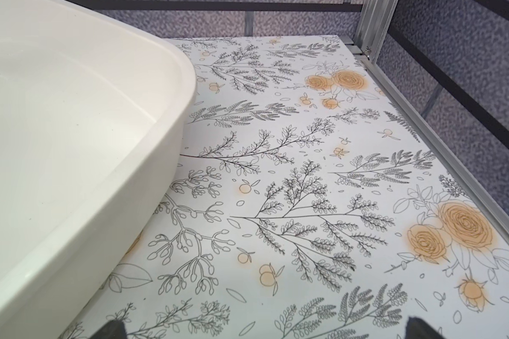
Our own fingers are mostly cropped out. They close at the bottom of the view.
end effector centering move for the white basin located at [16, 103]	20.8 cm left, 2.8 cm up
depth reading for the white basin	24.0 cm
